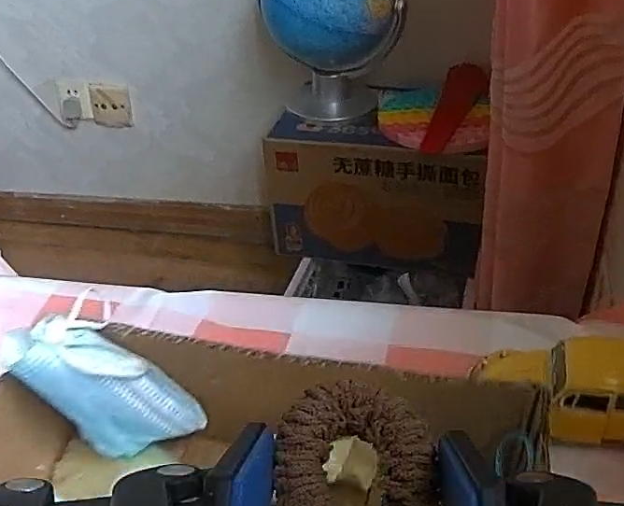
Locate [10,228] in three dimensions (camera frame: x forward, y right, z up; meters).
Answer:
(1.520, -0.705, 0.062)

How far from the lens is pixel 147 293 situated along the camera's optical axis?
429mm

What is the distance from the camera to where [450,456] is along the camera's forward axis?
121mm

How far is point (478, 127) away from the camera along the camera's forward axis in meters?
0.945

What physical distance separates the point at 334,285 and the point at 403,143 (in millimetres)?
269

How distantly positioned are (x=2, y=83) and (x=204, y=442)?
4.137ft

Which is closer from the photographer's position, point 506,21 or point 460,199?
point 506,21

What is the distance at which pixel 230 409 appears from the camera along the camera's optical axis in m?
0.306

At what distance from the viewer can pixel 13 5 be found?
121.9 cm

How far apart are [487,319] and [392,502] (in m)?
0.275

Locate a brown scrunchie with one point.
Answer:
(356, 488)

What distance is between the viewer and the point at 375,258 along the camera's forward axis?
1.060m

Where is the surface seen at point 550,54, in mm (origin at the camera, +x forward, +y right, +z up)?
(642, 234, 199)

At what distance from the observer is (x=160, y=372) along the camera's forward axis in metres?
0.301

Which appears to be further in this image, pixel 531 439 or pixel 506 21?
pixel 506 21

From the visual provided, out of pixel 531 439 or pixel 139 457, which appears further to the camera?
pixel 139 457

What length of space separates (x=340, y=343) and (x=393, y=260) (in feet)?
2.220

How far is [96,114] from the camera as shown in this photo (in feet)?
4.355
